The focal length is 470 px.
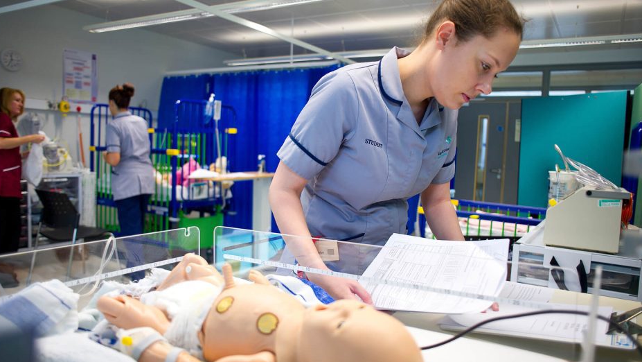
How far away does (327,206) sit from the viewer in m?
1.42

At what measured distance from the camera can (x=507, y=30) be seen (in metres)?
1.16

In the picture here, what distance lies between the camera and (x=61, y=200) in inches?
147

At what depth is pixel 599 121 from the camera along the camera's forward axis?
5.17 metres

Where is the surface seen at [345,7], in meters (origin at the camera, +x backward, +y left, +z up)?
(-5.97, -0.32, 2.20)

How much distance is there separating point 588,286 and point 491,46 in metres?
0.63

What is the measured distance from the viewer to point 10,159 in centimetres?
421

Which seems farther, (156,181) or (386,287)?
(156,181)

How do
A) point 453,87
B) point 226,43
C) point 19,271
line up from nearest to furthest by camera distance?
point 19,271
point 453,87
point 226,43

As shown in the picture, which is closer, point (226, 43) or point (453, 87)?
point (453, 87)

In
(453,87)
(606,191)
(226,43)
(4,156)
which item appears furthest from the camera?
(226,43)

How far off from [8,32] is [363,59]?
5.36 m

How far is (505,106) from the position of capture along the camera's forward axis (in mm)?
7064

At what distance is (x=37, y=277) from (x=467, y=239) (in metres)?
2.52

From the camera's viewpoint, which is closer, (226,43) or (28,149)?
(28,149)

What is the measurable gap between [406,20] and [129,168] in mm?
4159

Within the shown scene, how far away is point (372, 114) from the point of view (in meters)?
1.35

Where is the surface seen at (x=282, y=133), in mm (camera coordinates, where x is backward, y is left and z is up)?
(-6938, 571, 700)

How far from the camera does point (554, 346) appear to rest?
33.1 inches

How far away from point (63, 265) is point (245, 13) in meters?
6.00

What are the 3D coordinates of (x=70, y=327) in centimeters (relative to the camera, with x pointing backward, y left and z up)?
(-86, 46, -27)

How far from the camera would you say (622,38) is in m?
5.19

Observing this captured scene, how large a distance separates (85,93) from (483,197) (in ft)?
20.1
